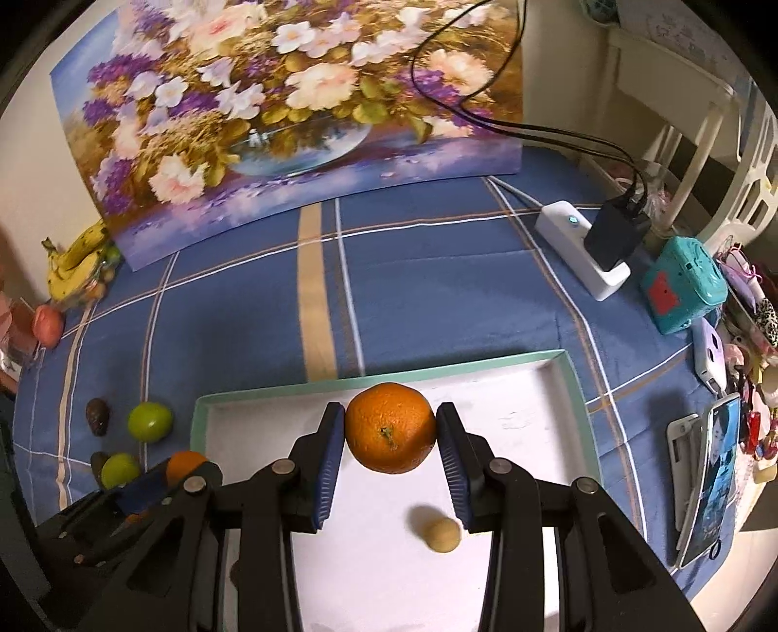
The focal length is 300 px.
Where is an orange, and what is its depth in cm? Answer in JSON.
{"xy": [390, 420], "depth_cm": 10.7}
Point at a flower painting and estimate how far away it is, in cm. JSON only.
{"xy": [206, 117], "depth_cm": 21.8}
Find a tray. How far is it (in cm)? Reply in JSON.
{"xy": [365, 573], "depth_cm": 15.9}
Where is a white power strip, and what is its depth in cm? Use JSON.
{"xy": [563, 227], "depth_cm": 25.7}
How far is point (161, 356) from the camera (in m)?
0.25
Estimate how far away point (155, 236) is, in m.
0.30
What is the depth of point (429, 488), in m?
0.19
